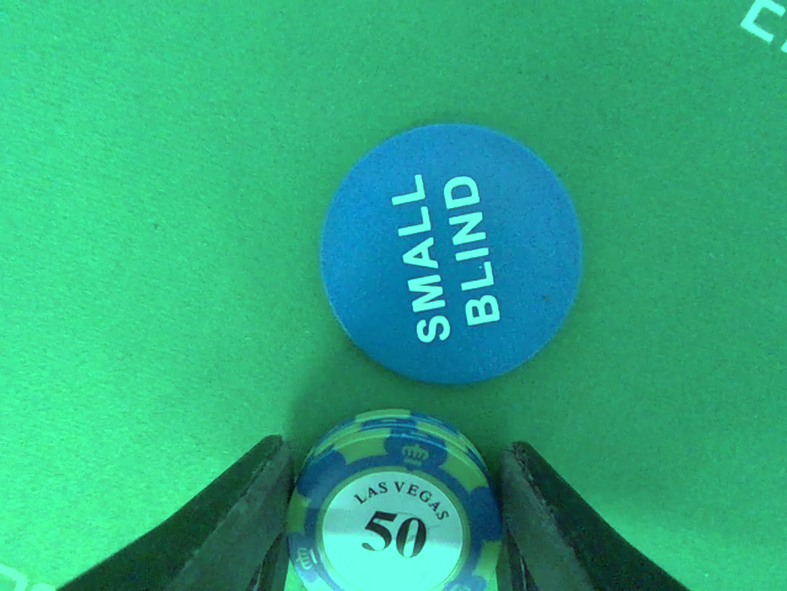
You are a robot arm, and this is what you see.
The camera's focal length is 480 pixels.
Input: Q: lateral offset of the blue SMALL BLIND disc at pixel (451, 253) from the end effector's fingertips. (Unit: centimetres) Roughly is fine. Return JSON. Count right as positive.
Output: {"right_cm": 1}
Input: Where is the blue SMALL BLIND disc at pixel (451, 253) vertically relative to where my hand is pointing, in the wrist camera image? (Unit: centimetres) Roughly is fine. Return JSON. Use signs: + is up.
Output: {"up_cm": 4}
